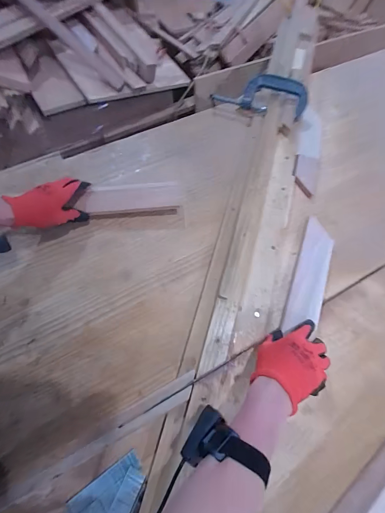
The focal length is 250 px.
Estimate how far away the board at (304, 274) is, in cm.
53.5
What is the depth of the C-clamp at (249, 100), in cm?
70.2
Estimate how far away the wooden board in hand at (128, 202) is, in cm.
58.0
